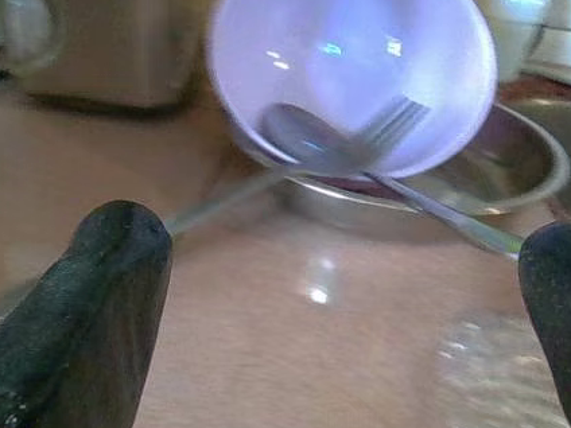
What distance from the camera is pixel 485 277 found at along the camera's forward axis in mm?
237

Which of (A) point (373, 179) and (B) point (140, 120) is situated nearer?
(A) point (373, 179)

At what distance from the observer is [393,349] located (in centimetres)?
19.7

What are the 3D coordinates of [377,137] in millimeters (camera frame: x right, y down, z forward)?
(45, -37, 266)

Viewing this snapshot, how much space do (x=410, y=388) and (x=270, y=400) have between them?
0.048 m

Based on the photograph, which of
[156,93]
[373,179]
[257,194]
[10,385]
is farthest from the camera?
[156,93]

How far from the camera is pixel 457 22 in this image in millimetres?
289

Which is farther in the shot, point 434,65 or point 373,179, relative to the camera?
point 434,65

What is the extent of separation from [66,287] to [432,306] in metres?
0.173

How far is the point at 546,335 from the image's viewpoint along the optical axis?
3.59 inches

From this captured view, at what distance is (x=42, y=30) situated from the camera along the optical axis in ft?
1.045

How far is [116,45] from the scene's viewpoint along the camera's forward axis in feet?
1.038

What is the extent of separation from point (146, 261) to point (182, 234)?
163 millimetres

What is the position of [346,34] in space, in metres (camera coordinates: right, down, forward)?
(0.035, -0.102, 0.309)

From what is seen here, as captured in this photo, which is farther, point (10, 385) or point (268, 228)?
point (268, 228)

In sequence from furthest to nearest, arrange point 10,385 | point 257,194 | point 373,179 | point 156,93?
point 156,93 > point 257,194 > point 373,179 > point 10,385

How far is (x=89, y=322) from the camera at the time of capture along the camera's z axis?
2.67 inches

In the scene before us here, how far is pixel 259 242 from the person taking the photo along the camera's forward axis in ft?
0.809

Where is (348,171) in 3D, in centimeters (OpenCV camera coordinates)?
(2.8, -1.8, 23.9)

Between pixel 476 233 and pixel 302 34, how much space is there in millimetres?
160

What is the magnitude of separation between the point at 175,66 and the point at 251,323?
0.194m

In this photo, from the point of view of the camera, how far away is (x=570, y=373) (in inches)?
3.26

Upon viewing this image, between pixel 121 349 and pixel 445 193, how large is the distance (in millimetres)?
250
